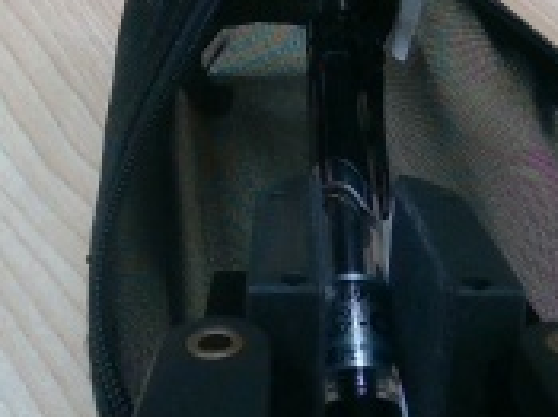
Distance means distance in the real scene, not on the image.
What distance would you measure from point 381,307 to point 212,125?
0.379ft

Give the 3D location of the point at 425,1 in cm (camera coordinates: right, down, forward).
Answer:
(3.6, -5.1, 16.8)

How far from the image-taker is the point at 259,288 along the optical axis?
79 mm

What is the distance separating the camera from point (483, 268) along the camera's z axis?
8.0cm

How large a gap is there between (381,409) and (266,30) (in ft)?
0.490

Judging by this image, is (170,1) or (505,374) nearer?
(505,374)

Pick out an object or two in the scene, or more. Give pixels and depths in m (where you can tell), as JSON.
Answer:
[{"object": "black zip pouch", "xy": [537, 125]}, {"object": "black pen", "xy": [345, 167], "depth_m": 0.126}]

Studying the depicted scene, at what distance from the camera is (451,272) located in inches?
3.10

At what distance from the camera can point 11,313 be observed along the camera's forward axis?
0.568ft

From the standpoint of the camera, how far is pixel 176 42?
112 mm

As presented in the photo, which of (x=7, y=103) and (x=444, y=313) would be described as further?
(x=7, y=103)

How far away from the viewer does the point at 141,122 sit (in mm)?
95

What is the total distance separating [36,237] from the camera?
18.4 centimetres

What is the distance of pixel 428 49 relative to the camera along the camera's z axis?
0.176 m

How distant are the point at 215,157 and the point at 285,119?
0.025 metres

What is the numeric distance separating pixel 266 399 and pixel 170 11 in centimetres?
8.6

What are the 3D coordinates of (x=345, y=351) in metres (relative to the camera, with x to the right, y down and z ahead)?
(0.009, 0.020, 0.095)
